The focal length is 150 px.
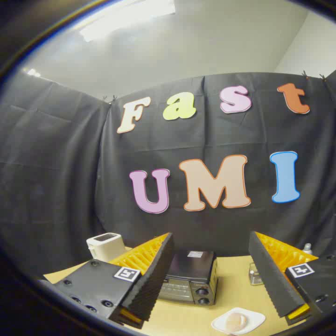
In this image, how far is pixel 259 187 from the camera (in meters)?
0.638

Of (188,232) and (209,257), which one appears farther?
(188,232)

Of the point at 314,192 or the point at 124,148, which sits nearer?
the point at 314,192

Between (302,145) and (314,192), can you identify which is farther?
(302,145)

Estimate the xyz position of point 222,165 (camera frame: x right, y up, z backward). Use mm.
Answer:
(268, 16, -723)

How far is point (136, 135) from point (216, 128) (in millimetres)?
536

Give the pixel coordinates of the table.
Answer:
[233,284]

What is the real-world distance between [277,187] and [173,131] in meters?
0.677

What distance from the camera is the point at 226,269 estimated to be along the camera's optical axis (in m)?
0.523

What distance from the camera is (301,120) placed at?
1.824 ft

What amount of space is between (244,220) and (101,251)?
0.764 m

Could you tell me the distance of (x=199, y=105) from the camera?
831 millimetres

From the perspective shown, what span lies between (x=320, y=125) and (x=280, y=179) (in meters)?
0.464

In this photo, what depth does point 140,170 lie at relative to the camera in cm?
94.5

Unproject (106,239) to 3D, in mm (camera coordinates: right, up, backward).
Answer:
(-396, -454, -758)

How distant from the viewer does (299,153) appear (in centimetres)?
55.7

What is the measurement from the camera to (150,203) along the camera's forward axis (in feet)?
2.925

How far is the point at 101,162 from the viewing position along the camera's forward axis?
3.609 feet
